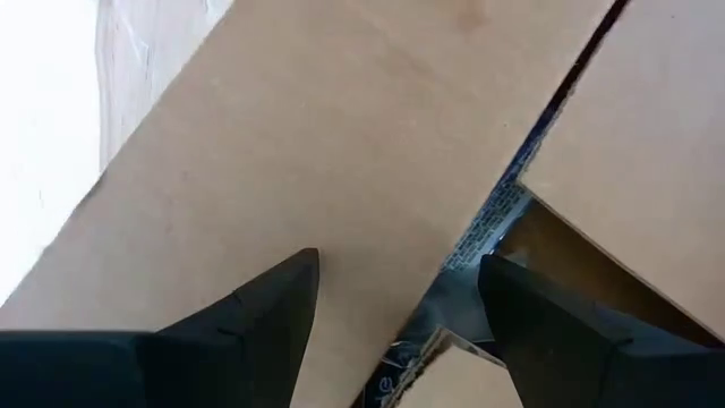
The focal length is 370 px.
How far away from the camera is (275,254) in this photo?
0.373 feet

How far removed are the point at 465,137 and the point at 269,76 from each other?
6.4 centimetres

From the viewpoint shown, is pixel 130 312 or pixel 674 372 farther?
pixel 130 312

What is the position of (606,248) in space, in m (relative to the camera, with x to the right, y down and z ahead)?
(0.084, 0.014, 0.126)

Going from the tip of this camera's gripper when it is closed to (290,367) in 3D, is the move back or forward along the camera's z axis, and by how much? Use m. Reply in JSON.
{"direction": "back", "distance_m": 0.029}

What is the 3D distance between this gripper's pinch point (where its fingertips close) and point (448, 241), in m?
0.019

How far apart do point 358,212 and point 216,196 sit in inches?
1.75

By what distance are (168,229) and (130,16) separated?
133 mm

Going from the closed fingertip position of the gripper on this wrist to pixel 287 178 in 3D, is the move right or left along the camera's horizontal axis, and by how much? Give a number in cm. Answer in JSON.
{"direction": "left", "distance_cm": 3.4}

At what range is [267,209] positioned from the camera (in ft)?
0.373

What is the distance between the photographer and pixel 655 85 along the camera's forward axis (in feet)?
0.419

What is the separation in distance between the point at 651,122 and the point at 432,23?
86 mm

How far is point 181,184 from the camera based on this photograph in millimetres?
114

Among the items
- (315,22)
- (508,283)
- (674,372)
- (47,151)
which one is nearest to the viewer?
(674,372)

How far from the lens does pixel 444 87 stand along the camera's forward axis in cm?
11.4

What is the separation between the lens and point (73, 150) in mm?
177

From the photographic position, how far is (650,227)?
0.422 feet

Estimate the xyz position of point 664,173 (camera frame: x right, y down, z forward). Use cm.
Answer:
(10.6, -1.2, 12.9)

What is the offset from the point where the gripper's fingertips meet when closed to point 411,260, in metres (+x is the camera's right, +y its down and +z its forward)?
(0.004, -0.003, 0.006)

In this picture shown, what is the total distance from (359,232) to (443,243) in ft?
0.087

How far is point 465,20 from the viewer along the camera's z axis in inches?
4.46

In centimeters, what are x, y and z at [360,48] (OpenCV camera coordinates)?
(-0.2, -4.9, 11.3)

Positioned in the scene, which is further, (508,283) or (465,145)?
(465,145)

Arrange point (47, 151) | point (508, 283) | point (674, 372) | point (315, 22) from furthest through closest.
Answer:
point (47, 151)
point (315, 22)
point (508, 283)
point (674, 372)

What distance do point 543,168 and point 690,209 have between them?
60 millimetres

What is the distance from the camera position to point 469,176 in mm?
116
